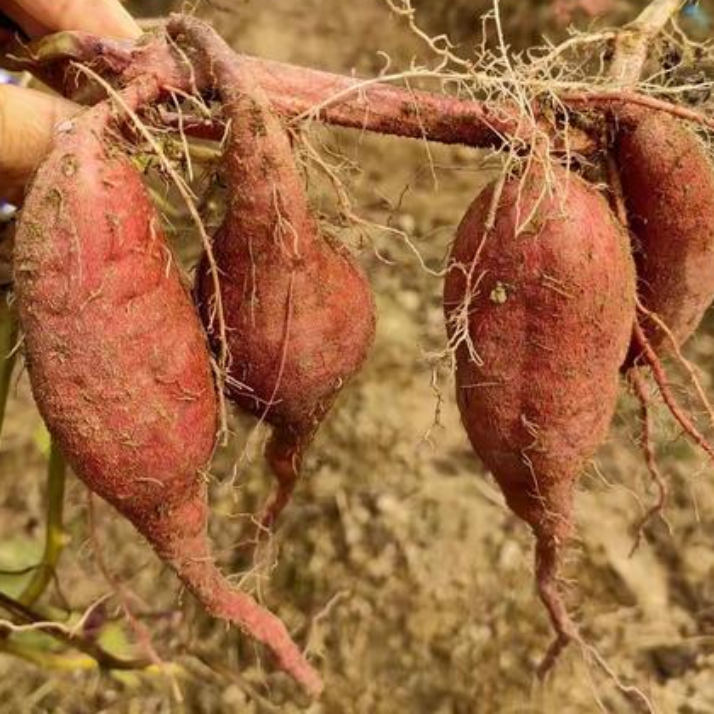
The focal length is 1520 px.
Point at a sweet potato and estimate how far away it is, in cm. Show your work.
Position in the image: (128, 362)
Endpoints: (56, 143), (311, 689)
Size in the image = √((311 - 56)² + (689 - 143)²) = 603 px
Actual size ≈ 18.4 cm
Distance = focal length × actual size / size in the image = 1520 × 18.4 / 603 = 46.4 cm
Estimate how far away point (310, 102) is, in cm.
47.8
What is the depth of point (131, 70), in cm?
47.1
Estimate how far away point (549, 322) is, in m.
0.489
